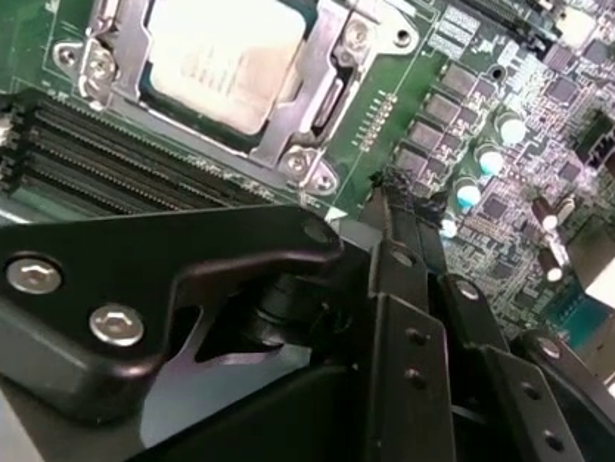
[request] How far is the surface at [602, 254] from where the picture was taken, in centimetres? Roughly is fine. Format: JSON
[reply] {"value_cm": 19}
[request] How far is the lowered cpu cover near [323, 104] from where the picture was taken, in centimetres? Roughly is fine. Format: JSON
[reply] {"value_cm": 19}
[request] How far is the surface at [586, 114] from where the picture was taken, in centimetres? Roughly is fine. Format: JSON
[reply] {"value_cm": 19}
